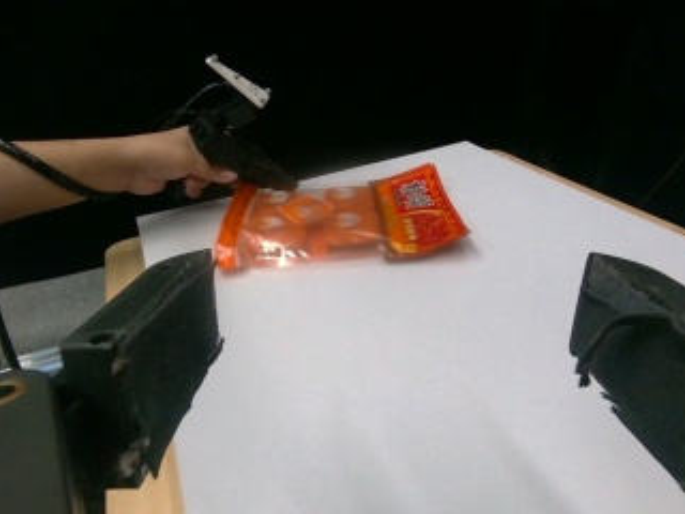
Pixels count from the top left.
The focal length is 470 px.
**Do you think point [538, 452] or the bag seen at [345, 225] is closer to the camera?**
Point [538, 452]

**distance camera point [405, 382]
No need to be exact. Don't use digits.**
Thirteen inches

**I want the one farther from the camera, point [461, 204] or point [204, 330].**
Point [461, 204]

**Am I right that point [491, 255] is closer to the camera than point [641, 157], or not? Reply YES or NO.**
YES

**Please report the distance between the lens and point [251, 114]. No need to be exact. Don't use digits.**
Twenty inches

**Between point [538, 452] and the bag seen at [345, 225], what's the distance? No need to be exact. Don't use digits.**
Twelve inches

